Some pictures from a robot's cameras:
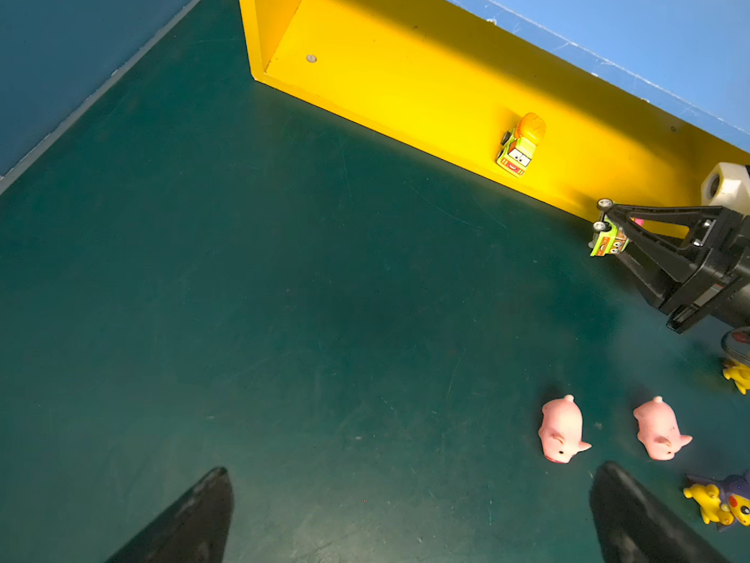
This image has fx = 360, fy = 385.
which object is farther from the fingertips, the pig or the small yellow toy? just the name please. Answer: The small yellow toy.
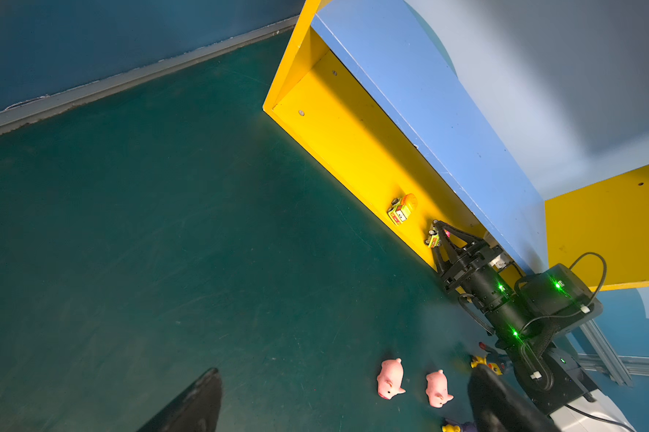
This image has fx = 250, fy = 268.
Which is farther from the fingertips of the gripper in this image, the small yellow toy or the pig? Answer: The small yellow toy.
